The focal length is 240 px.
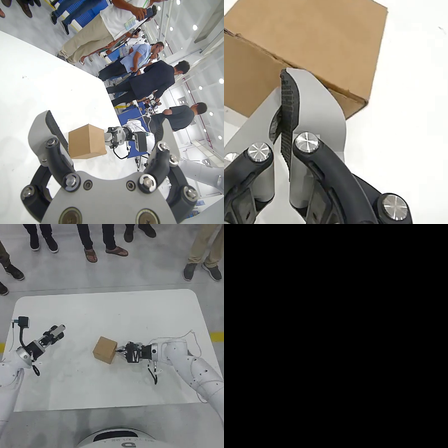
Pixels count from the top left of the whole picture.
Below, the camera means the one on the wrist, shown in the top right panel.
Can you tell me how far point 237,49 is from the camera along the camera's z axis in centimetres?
12.1

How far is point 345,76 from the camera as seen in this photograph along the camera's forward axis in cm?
13.2

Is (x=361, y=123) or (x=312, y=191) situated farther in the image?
(x=361, y=123)

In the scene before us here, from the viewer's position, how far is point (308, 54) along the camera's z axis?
12.8 centimetres

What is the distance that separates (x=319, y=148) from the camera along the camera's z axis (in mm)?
82

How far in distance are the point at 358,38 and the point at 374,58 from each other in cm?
1.6

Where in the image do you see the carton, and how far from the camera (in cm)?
[307, 22], 13.5 cm

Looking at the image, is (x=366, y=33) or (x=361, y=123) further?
(x=361, y=123)

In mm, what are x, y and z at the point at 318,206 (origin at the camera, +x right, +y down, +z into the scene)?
(-7, 30, 81)

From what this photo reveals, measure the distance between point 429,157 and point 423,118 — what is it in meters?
0.038

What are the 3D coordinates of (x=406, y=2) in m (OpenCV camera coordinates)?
(0.093, -0.147, 0.328)

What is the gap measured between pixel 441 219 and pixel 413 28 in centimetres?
21.3

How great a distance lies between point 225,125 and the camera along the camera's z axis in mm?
166

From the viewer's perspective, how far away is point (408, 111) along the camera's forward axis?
24.9 cm

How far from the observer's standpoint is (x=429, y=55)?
0.300 m

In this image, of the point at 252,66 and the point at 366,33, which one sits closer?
the point at 252,66

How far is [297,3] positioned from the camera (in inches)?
5.41
